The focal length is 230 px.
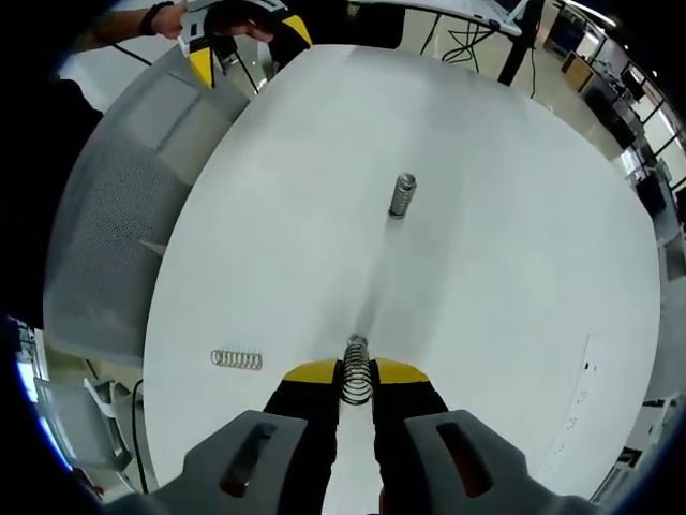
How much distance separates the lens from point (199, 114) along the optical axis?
22.3 centimetres

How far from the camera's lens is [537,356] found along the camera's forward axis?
171 mm

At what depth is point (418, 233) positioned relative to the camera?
20.5cm

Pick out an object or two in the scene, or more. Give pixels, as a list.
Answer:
- thin coiled steel spring (356, 381)

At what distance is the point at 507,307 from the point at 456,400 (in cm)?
10.4

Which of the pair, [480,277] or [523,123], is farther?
[523,123]

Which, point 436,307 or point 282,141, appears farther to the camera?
point 282,141

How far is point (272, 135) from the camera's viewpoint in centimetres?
24.2

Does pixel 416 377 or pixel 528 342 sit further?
pixel 528 342

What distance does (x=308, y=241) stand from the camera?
207mm

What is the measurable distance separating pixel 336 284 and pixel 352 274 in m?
0.017

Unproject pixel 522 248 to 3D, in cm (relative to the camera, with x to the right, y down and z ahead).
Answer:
(18.7, -1.5, 19.9)

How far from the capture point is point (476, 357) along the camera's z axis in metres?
0.177

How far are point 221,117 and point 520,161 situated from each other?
43.9 centimetres

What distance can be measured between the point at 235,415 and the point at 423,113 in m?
0.421

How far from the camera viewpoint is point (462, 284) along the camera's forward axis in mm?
193

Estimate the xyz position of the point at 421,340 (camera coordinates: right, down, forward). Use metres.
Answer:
(0.060, 0.068, 0.183)

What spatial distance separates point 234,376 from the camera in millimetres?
179
